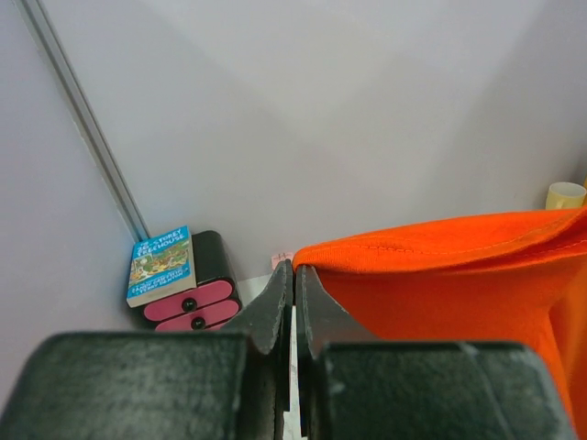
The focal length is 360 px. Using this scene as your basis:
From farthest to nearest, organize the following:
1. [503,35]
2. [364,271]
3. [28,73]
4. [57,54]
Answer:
[503,35]
[57,54]
[28,73]
[364,271]

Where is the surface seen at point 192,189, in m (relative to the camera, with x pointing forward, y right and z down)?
(0.826, -0.245, -0.074)

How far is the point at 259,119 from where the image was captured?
766 mm

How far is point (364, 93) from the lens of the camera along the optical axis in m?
0.771

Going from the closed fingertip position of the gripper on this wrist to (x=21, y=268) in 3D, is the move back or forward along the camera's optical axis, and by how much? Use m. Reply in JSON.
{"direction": "forward", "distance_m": 0.309}

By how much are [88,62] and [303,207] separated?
1.752 feet

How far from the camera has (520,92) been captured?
0.825 m

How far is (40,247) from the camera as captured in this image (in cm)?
50.3

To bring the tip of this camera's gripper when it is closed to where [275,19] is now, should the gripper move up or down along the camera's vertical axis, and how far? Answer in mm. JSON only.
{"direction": "up", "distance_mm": 399}

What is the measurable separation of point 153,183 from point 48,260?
0.325m

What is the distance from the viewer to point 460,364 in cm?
3.2

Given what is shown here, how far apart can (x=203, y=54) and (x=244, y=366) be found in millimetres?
750

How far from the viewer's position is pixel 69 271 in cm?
55.6

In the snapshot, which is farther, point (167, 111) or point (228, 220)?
point (228, 220)

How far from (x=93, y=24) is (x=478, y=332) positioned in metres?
0.754

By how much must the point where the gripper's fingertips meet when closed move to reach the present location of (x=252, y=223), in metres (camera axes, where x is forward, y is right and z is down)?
(0.750, -0.113, -0.014)

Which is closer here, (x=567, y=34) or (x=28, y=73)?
(x=28, y=73)

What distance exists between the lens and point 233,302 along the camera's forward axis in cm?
77.4

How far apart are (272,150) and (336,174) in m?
0.165

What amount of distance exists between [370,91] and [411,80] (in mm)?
93

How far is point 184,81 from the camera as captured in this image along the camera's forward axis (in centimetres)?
70.2

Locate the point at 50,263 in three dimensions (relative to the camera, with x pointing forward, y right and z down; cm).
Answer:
(51.8, -36.1, 6.1)

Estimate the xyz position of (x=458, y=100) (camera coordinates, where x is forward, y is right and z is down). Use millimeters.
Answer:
(812, 362, -276)

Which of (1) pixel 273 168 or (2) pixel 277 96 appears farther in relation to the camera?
(1) pixel 273 168

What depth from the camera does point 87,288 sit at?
59.8 cm

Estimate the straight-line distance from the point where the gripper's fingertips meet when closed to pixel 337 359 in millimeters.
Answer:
116

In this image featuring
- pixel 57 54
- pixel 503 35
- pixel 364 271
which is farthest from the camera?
pixel 503 35
